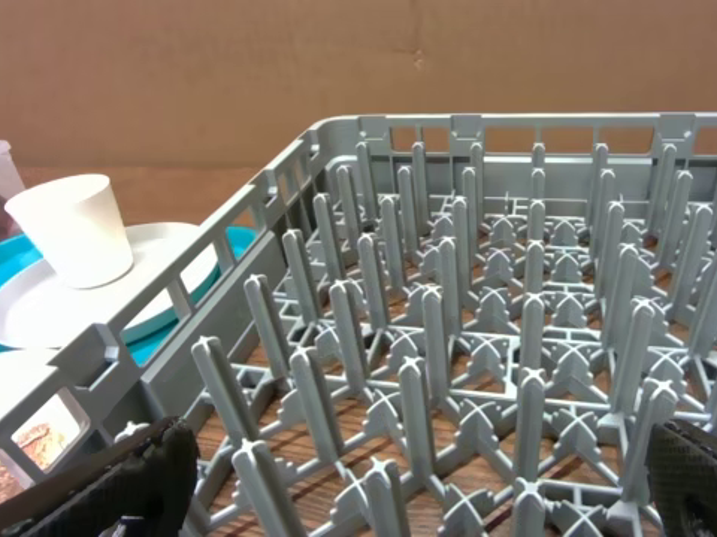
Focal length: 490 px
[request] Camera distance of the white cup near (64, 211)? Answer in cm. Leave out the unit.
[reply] 38.9
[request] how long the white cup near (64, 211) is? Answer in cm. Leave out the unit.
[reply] 10.1
